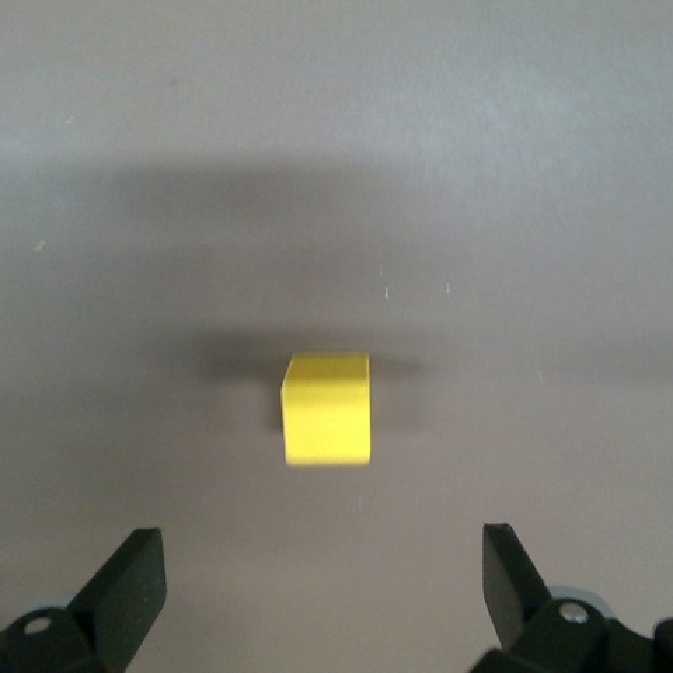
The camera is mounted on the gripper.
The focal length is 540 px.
<question>Looking at this photo, what's the depth of the block at column 328, row 407?</question>
<answer>300 millimetres</answer>
<question>Looking at the picture, what's the actual width of the block at column 328, row 407?</question>
<answer>50 millimetres</answer>
